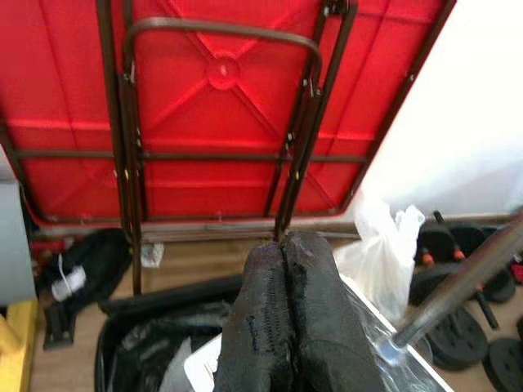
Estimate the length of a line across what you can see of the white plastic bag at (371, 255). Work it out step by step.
True size ≈ 20.8 cm
Edges: (342, 247), (412, 267)
Apparent size = √((412 − 342)² + (267 − 247)²) = 73 px
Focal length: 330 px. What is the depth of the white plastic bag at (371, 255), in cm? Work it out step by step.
Depth = focal length × true size / apparent size = 330 × 20.8 / 73 = 94.0 cm
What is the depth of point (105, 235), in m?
0.94
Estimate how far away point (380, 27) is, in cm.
67.2
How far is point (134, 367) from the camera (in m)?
0.60
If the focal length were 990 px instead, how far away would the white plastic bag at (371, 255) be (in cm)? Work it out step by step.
Depth = focal length × true size / apparent size = 990 × 20.8 / 73 = 282.1 cm
